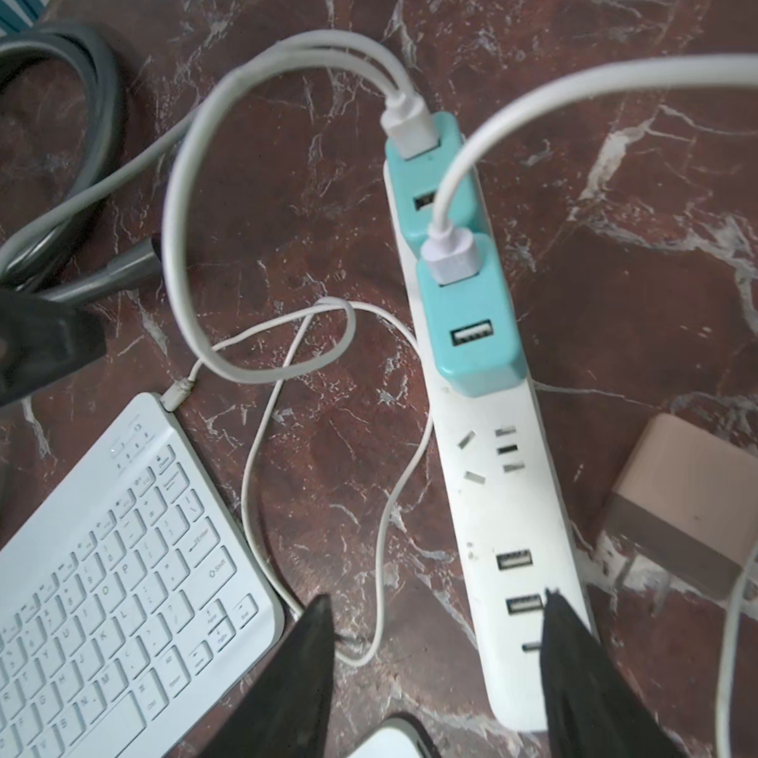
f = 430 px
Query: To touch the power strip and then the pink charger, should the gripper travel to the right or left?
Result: right
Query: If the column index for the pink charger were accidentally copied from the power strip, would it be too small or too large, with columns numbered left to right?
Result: too small
